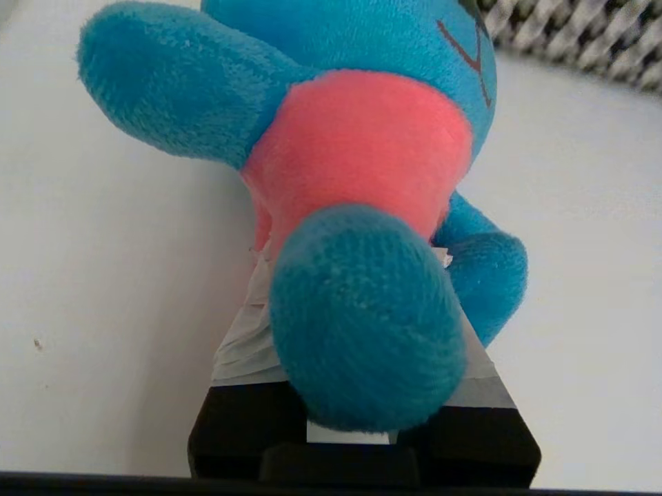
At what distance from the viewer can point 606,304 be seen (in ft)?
0.713

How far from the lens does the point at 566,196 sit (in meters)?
0.240

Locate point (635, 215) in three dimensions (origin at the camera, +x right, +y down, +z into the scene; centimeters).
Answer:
(15.9, -1.7, 24.5)

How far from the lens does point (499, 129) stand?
0.258m

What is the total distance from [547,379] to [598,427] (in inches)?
1.23

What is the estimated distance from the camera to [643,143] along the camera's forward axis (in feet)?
0.919

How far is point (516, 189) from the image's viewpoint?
0.234 metres

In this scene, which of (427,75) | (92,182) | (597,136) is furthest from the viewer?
(597,136)

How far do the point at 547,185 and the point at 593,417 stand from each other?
114 millimetres

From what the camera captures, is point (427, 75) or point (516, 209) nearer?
point (427, 75)

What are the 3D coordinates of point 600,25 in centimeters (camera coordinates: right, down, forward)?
(15.7, -13.0, 27.3)

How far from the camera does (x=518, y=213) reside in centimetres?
22.5

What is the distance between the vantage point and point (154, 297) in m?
0.191

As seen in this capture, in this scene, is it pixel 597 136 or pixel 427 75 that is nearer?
pixel 427 75

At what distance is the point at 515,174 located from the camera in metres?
0.240

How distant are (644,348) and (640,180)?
3.92 inches

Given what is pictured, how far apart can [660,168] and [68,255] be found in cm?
32.0

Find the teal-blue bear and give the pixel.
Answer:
[354, 173]
